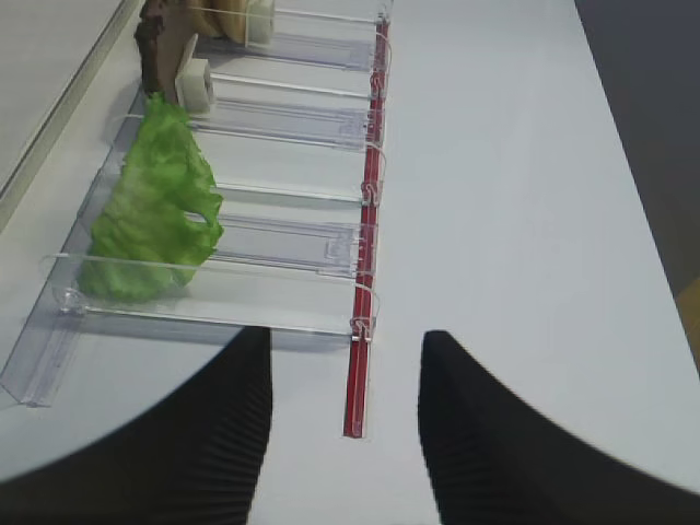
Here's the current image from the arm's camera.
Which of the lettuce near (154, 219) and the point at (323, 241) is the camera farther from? the point at (323, 241)
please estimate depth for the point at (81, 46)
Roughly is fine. ~45 cm
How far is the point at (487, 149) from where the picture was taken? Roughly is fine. ~42 cm
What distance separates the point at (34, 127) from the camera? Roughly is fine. ~39 cm
